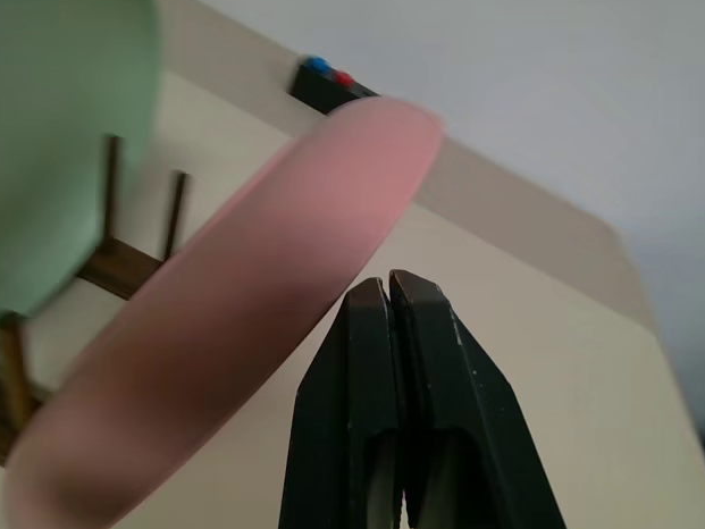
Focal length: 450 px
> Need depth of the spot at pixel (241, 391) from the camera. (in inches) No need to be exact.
3 inches.
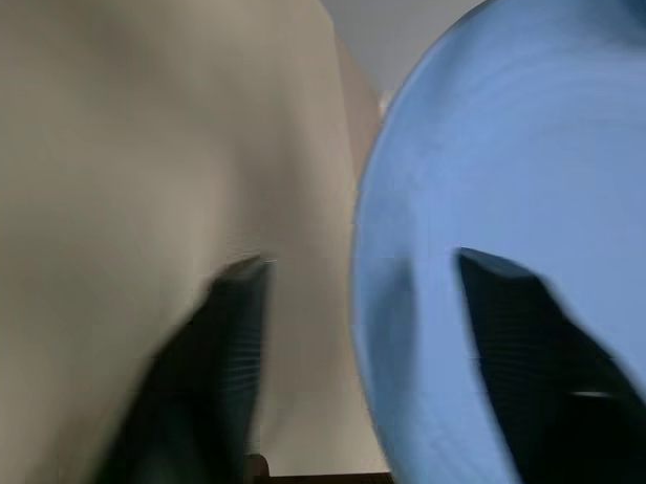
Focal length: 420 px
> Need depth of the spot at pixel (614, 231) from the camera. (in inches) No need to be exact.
6 inches.
